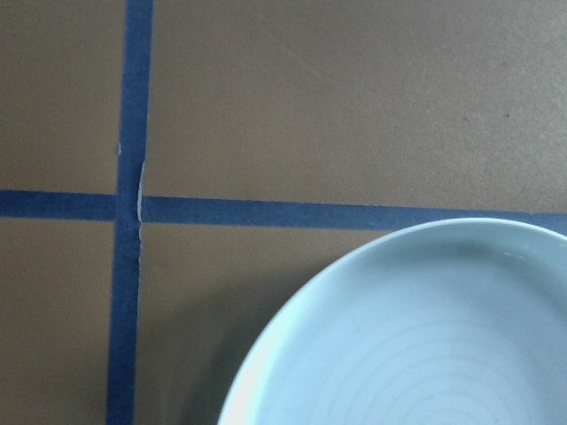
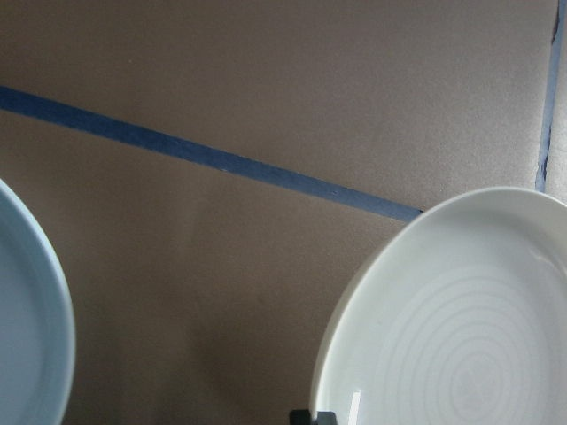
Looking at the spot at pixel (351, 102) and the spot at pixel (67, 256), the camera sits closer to the spot at pixel (67, 256).
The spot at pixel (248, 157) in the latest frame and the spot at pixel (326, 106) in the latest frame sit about 57mm from each other.
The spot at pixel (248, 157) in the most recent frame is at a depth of 222mm.
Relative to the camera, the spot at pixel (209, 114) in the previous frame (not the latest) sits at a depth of 160mm.
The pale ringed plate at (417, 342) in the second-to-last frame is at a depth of 161mm.
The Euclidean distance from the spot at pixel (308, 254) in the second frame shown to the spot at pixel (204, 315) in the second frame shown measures 66mm.
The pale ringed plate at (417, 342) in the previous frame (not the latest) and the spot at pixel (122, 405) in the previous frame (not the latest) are 114mm apart.
